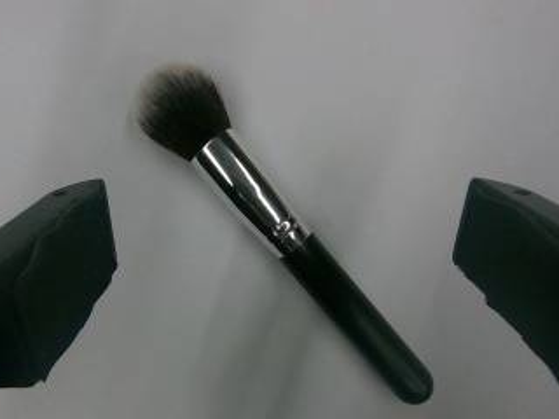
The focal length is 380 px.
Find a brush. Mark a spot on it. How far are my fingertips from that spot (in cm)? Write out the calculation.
Where the fingertips would meet: pixel (292, 216), depth ≈ 11.2 cm
Brush: pixel (182, 117), depth ≈ 13.8 cm
Ahead = object depth - fingertip depth = 13.8 - 11.2 = 2.6 cm
Right of the fingertips ≈ -3.8 cm
Down from the fingertips ≈ -3.5 cm
Total distance = √(ahead² + right² + down²) = √(2.6² + (-3.8)² + (-3.5)²) = 5.8 cm
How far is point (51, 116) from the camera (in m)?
0.160
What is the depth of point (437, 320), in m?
0.157
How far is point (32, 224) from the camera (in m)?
0.066
